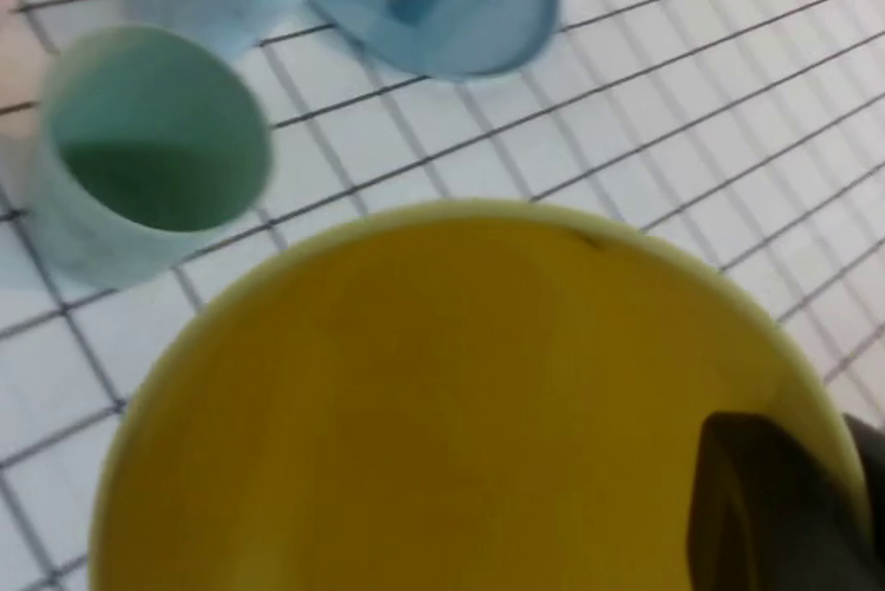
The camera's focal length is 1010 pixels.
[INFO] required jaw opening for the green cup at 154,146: 7.6 cm
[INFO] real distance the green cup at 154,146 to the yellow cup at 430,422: 25.8 cm
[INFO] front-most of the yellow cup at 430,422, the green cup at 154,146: The yellow cup
